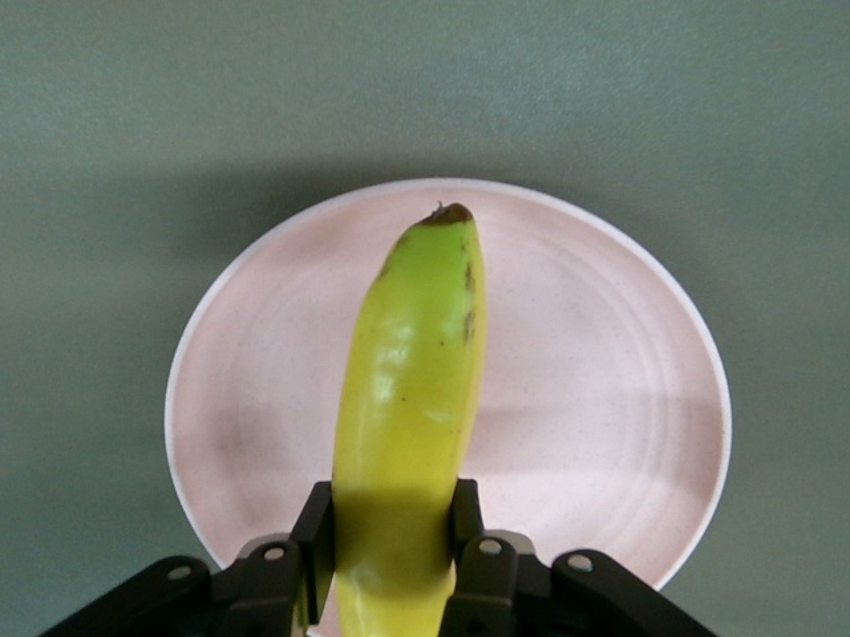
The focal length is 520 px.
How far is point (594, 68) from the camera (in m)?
0.161
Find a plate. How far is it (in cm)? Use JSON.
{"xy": [603, 431], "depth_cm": 19.5}
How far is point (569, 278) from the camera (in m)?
0.174
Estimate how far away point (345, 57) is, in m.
0.163
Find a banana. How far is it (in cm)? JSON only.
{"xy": [408, 404], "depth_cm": 12.3}
